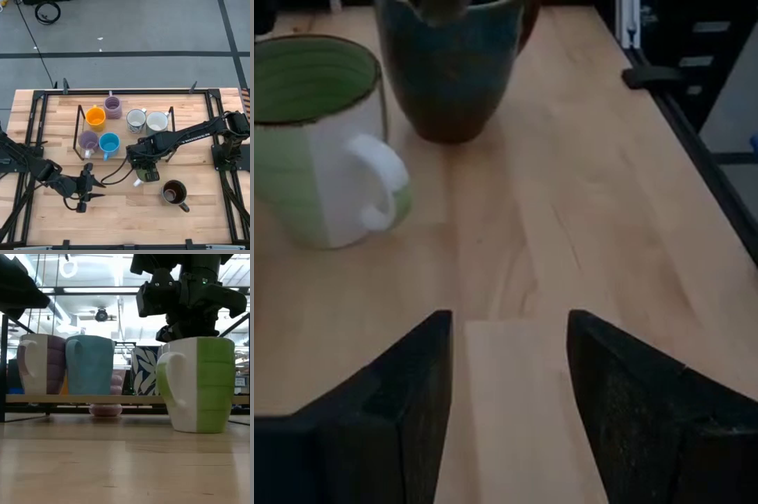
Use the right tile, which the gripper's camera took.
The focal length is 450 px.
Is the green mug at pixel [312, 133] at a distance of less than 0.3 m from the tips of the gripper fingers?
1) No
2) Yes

2

